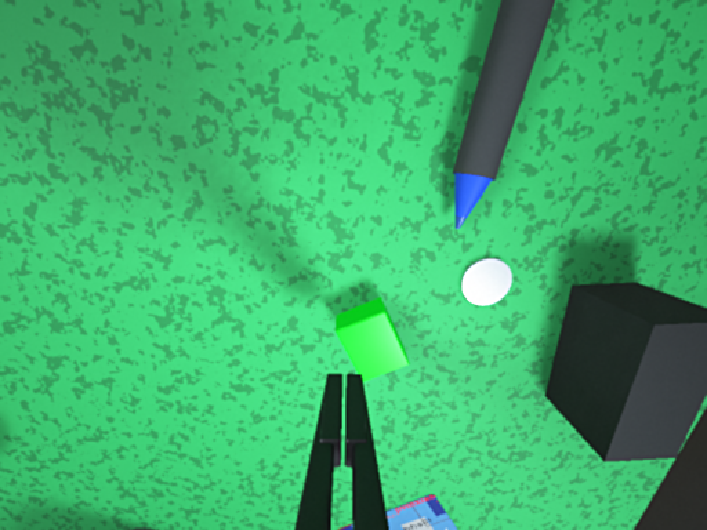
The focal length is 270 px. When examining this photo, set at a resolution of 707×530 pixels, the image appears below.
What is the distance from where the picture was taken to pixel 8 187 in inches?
4.58

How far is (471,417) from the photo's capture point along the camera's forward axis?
166mm

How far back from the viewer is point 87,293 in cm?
13.3

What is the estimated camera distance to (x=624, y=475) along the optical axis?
187mm

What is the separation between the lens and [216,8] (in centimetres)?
9.9

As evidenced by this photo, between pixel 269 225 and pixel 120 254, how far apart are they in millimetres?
73

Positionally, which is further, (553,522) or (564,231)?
(553,522)

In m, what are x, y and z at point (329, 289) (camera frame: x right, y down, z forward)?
(-0.012, 0.012, 0.136)

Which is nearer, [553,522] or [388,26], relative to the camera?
[388,26]

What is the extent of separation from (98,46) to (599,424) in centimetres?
26.7

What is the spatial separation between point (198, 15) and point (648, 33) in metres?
0.174

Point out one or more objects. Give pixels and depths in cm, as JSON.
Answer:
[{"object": "coin", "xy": [486, 280], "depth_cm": 13.4}, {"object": "marker", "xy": [497, 98], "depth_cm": 9.6}, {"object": "block", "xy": [370, 340], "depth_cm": 12.7}]

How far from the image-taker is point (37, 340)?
0.140 metres

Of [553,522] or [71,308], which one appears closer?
[71,308]

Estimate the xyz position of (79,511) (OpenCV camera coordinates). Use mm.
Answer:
(-189, 170, 183)

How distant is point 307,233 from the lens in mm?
126

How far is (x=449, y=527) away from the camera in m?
0.199
